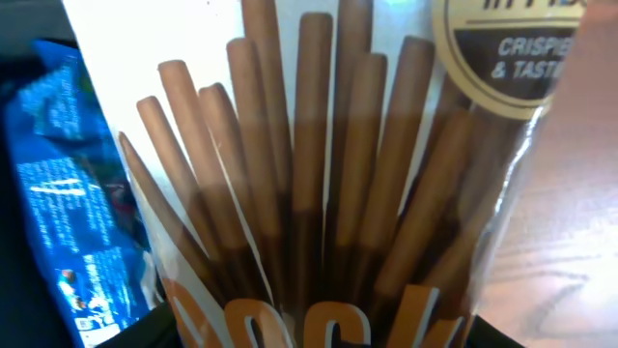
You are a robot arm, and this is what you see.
**If you measured straight from the crinkled blue foil pack at <58, 193> to pixel <20, 152> with a ruler, what would you get in inches?**
0.8 in

**How far is pixel <117, 323> to pixel <102, 160> in inches?**
3.0 in

**Say whether the crinkled blue foil pack at <58, 193> is located less than 3.1 in from the camera that shot this. Yes or no?**
no

**Tell me the distance between the camera and pixel <78, 83>. Answer in inches.**
5.1 in

